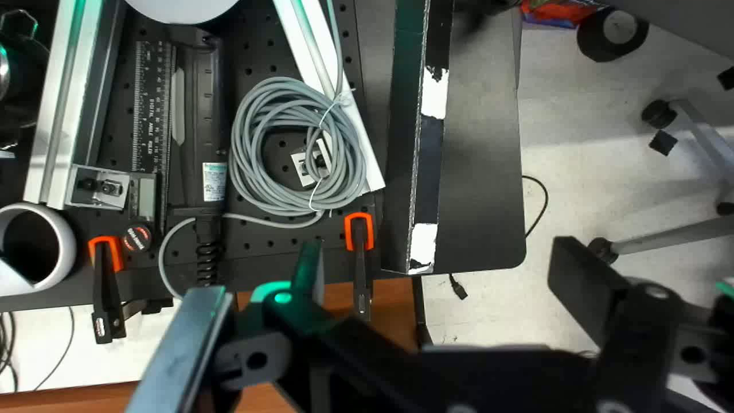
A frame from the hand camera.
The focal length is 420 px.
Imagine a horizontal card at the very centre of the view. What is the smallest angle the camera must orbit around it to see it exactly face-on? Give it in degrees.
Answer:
approximately 5 degrees
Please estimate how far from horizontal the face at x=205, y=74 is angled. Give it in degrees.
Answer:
approximately 11 degrees
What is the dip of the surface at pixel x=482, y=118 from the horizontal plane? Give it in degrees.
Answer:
approximately 0 degrees
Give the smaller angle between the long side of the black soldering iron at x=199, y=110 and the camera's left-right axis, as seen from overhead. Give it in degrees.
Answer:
approximately 88 degrees
